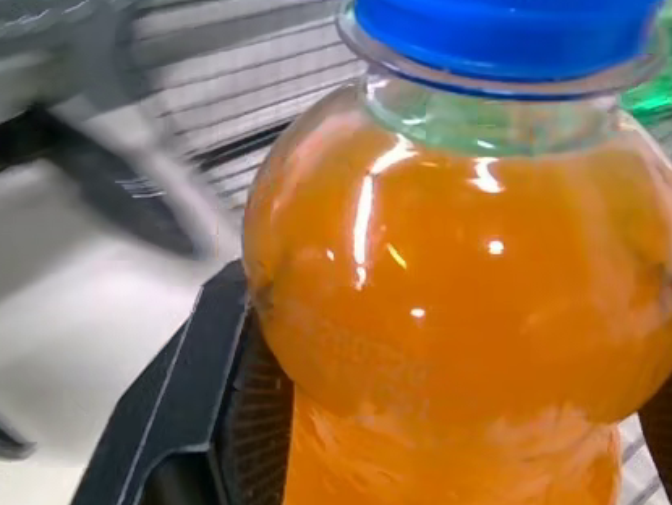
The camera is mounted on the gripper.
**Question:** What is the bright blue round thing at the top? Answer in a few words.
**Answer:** A bottle cap.

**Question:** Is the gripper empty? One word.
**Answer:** No

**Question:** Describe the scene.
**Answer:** A clear bottle of orange liquid with a blue cap fills much of the view, with a black gripper finger beside it. Behind it are pale surfaces, a rack of thin parallel bars and some blurry dark objects. A bit of something green shows at the upper right.

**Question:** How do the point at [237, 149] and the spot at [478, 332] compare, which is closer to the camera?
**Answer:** The spot at [478, 332]

